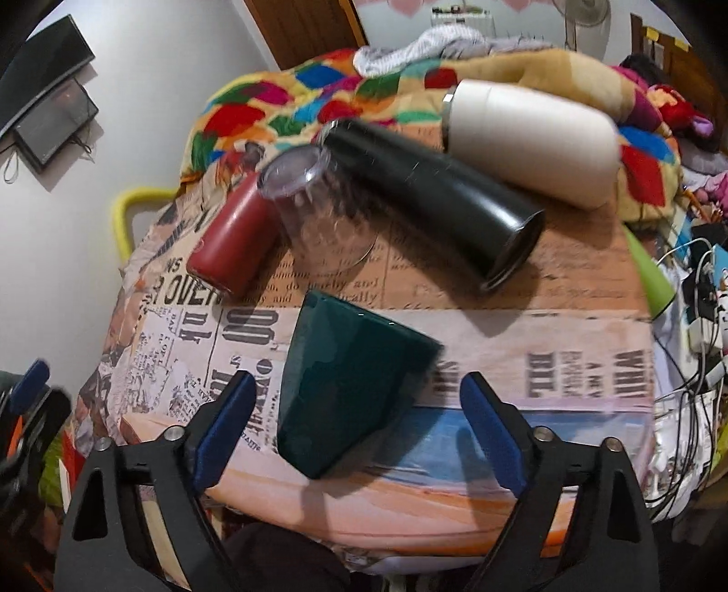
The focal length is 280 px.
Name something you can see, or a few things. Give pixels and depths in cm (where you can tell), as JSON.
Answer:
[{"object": "white flask", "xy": [528, 136], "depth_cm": 14.0}, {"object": "red bottle", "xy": [237, 237], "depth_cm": 20.7}, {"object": "black flask", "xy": [432, 200], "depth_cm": 15.0}, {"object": "printed cloth", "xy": [568, 373], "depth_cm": 13.1}, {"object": "clear glass", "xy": [318, 213]}, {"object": "green cup", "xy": [350, 387], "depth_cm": 10.7}]

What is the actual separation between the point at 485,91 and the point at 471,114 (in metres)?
0.026

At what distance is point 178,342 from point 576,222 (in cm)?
38.6

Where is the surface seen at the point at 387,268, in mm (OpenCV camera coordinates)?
(24, -24, 205)

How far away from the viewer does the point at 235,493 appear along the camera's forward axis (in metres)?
0.162

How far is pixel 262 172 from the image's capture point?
176 mm

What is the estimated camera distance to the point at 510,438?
6.7cm

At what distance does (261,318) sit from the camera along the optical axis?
22.3 cm

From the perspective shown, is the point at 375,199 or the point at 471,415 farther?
the point at 375,199

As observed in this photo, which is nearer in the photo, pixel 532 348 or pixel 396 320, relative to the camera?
pixel 532 348

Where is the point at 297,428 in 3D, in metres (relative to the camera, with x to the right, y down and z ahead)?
(-0.026, 0.057, 0.116)

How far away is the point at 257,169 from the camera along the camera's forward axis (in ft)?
1.462

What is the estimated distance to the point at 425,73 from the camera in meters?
0.483

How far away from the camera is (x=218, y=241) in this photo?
7.96 inches

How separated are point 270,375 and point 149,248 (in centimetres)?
56.0

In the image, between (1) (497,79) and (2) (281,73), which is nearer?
(1) (497,79)

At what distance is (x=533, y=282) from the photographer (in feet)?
0.533

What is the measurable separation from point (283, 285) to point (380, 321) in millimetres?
146
